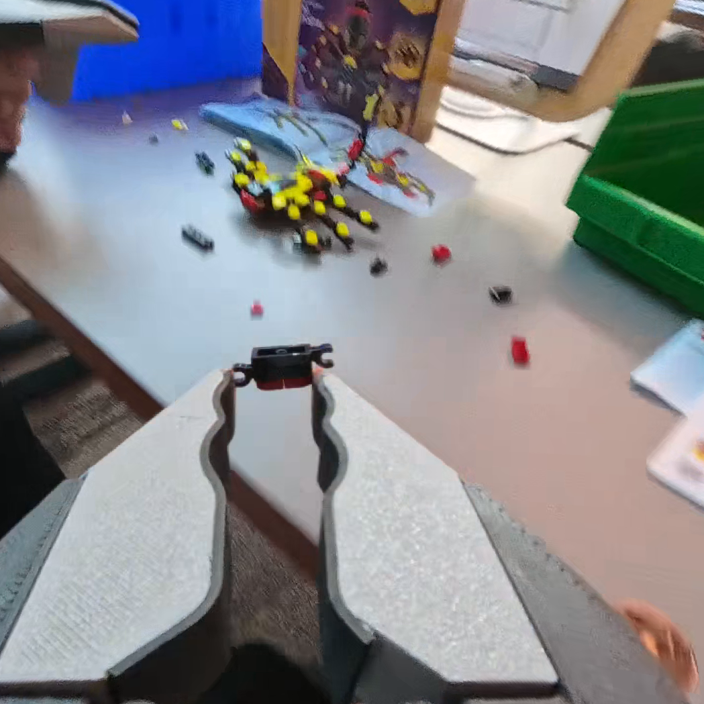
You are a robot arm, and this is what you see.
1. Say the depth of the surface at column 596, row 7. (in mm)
approx. 537 mm
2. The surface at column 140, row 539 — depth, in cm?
approx. 7.6 cm
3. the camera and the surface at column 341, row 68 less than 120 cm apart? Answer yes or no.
yes
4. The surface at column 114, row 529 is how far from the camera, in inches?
approx. 3.0 in
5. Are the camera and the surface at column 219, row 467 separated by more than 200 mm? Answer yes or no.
no
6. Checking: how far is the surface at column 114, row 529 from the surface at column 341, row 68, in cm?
approx. 58.1 cm
